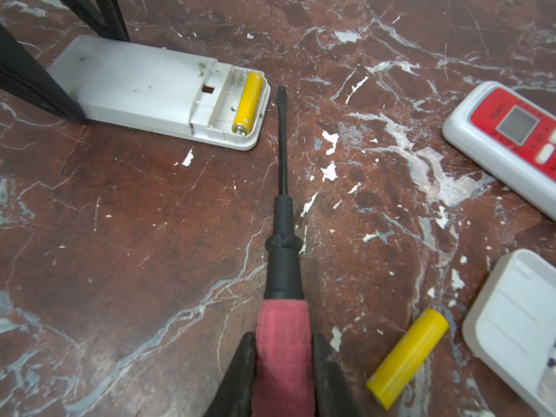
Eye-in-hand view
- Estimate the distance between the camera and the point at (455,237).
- 0.126 metres
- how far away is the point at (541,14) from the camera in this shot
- 0.216 metres
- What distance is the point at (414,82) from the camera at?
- 0.173 metres
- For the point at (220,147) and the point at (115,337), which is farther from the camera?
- the point at (220,147)
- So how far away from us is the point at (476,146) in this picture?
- 0.136 metres
